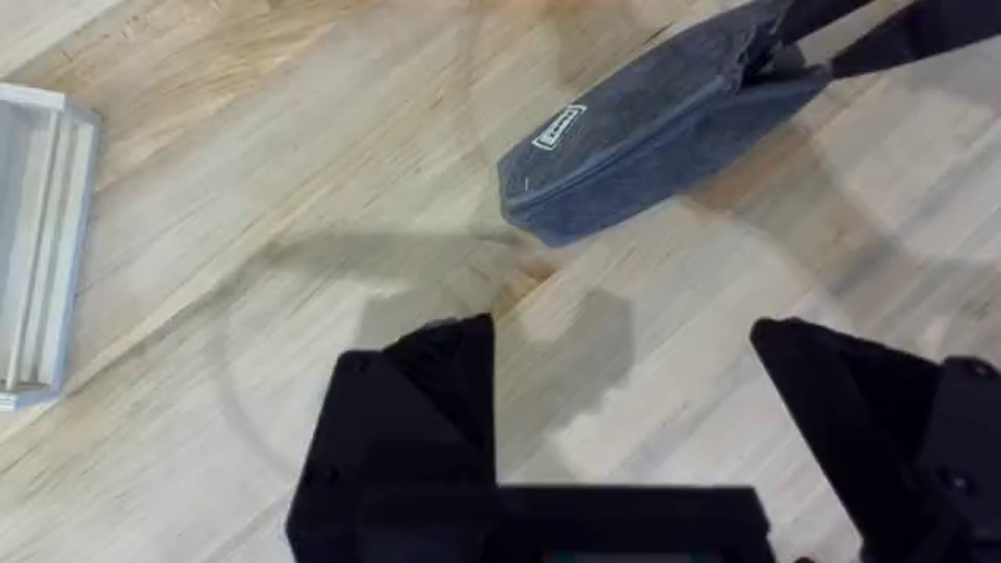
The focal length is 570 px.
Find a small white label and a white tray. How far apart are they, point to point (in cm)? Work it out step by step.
Small white label: at (548, 139), depth ≈ 36.4 cm
White tray: at (50, 130), depth ≈ 33.9 cm
Offset in the image plane ≈ 29.8 cm
Depth offset = 36.4 − 33.9 = 2.5 cm
Distance = √(offset in the image plane² + depth offset²) = √(29.8² + 2.5²) = 29.9 cm
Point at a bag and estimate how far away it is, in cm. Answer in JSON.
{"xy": [679, 111], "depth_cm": 32.8}
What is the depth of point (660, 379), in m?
0.420
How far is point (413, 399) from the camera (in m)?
0.127
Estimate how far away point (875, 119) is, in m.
0.450
